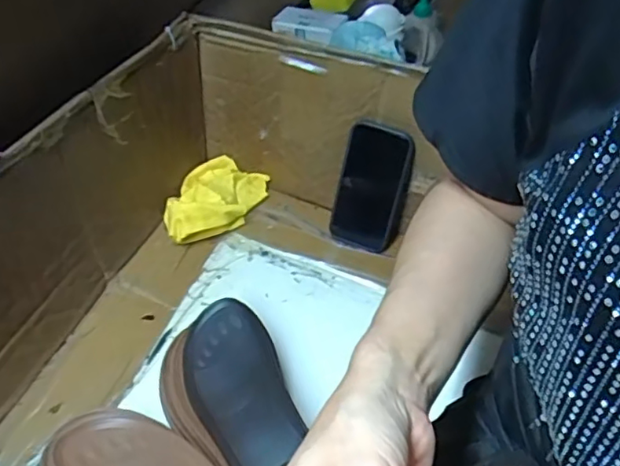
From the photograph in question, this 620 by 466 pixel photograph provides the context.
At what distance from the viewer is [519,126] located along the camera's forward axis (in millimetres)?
322

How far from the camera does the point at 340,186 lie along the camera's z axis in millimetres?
759

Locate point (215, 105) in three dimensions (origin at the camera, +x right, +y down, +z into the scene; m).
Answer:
(-0.126, -0.171, 0.795)

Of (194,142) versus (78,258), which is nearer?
(78,258)

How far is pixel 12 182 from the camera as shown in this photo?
0.562 m

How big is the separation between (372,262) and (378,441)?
518 millimetres

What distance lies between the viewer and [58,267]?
673mm

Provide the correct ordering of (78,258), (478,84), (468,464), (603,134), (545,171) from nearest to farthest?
(603,134) < (545,171) < (478,84) < (468,464) < (78,258)

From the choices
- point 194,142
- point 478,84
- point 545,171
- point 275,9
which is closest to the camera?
point 545,171

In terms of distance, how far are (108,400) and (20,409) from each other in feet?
0.293

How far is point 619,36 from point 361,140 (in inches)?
19.25

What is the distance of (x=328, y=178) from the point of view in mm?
790

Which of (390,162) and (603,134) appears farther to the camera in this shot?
(390,162)

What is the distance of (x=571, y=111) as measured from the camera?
26.4cm

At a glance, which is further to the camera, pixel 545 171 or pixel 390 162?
pixel 390 162

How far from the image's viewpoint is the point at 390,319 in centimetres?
33.4

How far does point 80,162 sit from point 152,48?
148mm

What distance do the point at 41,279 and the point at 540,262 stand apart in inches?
21.78

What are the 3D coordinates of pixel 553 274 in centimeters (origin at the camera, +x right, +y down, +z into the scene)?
(10.9, 1.8, 26.6)

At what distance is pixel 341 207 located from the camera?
77.3 cm

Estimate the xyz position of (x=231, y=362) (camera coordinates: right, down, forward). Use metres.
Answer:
(-0.082, 0.135, 0.623)

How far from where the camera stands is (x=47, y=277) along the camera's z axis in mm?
661

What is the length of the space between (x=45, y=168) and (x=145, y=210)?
186mm
